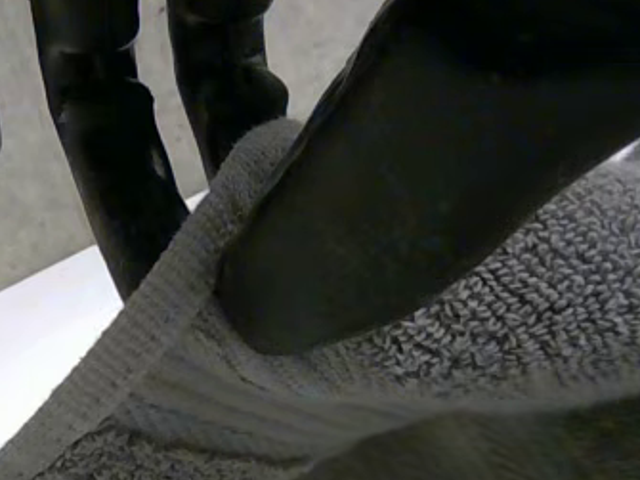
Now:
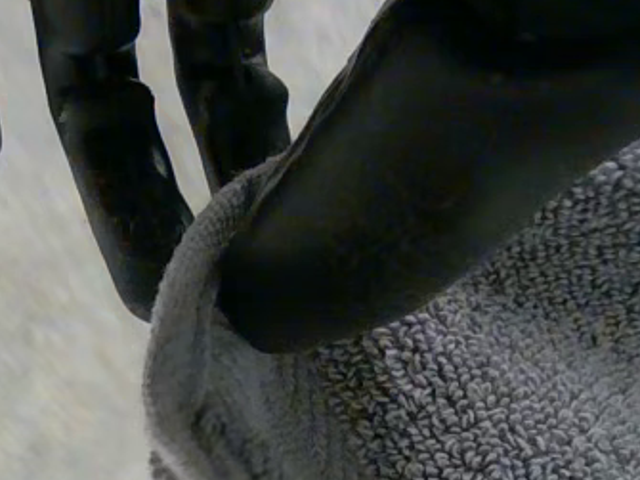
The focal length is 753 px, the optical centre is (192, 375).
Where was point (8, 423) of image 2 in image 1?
out of view
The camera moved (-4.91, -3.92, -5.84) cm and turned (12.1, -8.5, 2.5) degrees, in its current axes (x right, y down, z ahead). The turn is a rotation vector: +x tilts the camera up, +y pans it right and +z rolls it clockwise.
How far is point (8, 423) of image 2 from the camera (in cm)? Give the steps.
Same point in image 1: out of view, so can't triangulate
Depth by eye ~ 68.9 cm
